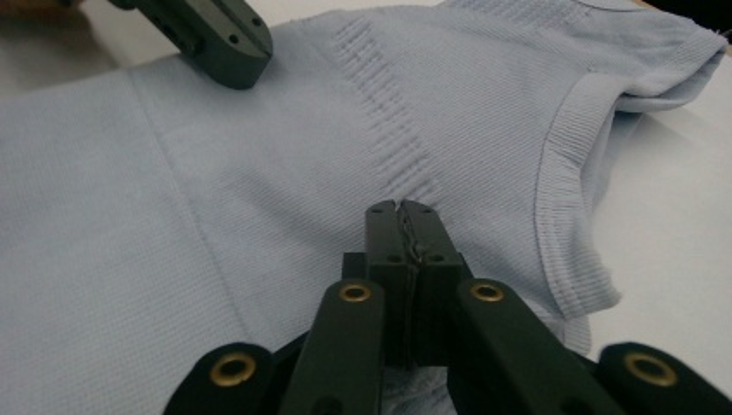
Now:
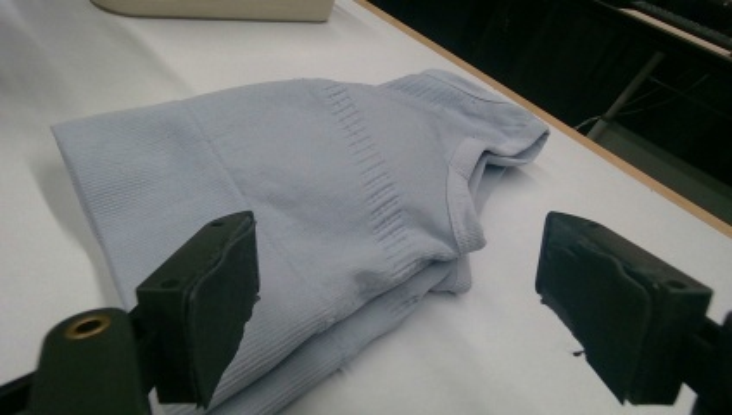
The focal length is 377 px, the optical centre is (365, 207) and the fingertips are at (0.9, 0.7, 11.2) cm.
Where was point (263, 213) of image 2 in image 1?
[225, 252]
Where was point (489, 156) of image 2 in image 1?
[621, 100]
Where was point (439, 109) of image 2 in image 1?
[531, 32]
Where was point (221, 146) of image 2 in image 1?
[176, 142]
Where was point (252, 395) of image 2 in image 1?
out of view
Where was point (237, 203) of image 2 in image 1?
[186, 234]
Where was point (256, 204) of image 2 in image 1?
[216, 238]
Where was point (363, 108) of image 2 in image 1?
[395, 56]
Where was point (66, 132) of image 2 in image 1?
out of view
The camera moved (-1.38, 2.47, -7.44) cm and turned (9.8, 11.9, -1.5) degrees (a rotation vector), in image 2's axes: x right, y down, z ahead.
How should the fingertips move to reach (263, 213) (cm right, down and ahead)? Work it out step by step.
In image 1: (225, 252)
Lens distortion: small
Without the rotation = (225, 252) rotated by (-9.8, -11.9, 1.5) degrees = (117, 323)
Disparity in x = 117 − 263 = -146 px
Pixels from centre = 117 − 365 = -248 px
Depth = (focal length × move right − pixels from centre × move ahead) / disparity = (377 × (-1.38) − (-248) × (-7.44)) / (-146) = (-520.26 − 1845.12) / (-146) = -2365.38 / (-146) = 16.2 cm
Right of the camera = (x − centre x) × depth / focal length = (263 − 365) × 16.2 / 377 = -4.4 cm
Down from the camera = (y − centre y) × depth / focal length = (213 − 207) × 16.2 / 377 = 0.3 cm
From the fingertips = (right, down, depth) − fingertips = (-4.4, 0.3, 16.2) − (0.9, 0.7, 11.2) = (-5.3, -0.4, 5.0) cm
Would the fingertips close on that exact spot? no
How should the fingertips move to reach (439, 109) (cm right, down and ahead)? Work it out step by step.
In image 1: (531, 32)
Lens distortion: small, but the parallax is too slight for a reliable depth
Depth by eye ≈ 28.9 cm
Right of the camera = (x − centre x) × depth / focal length = (439 − 365) × 28.9 / 377 = 5.7 cm
Down from the camera = (y − centre y) × depth / focal length = (109 − 207) × 28.9 / 377 = -7.5 cm
From the fingertips = (right, down, depth) − fingertips = (5.7, -7.5, 28.9) − (0.9, 0.7, 11.2) = (4.8, -8.2, 17.7) cm
Would the fingertips close on that exact spot? no
